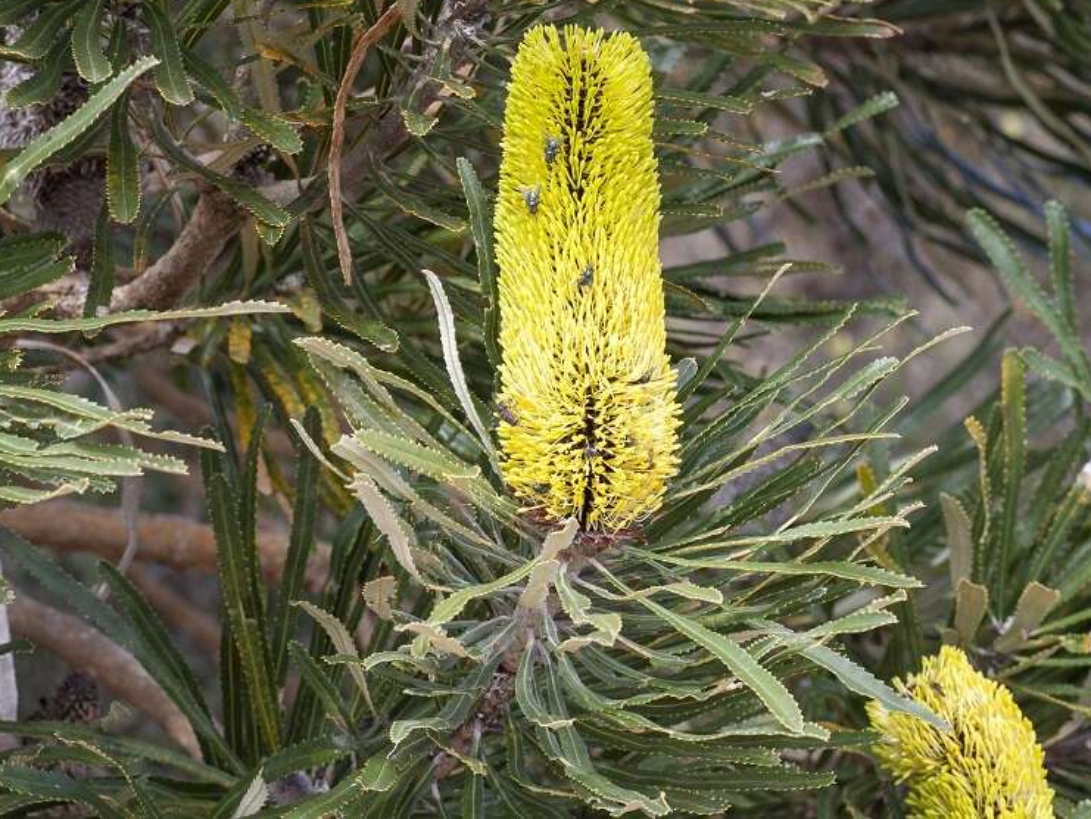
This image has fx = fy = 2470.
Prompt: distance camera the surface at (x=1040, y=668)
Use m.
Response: Looks like 1.166m.

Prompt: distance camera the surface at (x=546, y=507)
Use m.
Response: Looks like 0.906m.

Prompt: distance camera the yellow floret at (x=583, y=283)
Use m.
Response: Looks like 0.881m.

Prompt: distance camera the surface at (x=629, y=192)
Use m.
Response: Looks like 0.897m.

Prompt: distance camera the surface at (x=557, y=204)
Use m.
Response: Looks like 0.891m.

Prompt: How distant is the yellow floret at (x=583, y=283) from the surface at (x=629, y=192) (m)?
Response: About 0.041m.

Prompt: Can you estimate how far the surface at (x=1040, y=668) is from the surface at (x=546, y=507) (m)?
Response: roughly 0.359m

